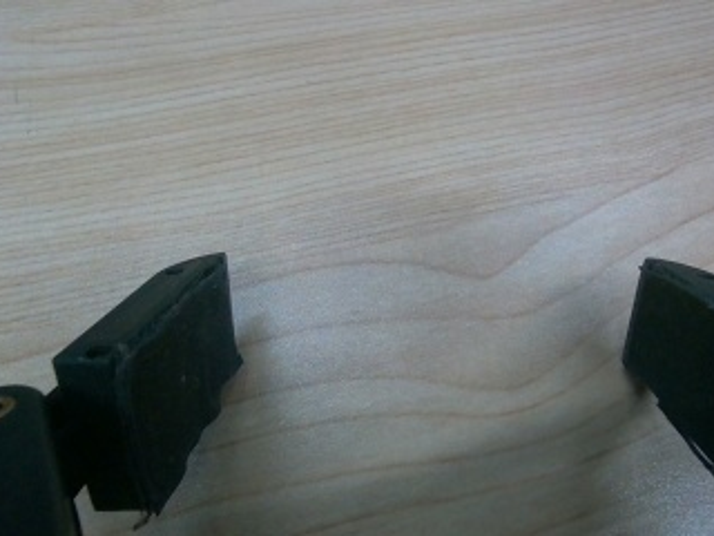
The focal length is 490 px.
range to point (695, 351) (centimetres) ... 7.6
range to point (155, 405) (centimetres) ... 6.7
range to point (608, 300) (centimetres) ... 11.7
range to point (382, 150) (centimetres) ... 13.5
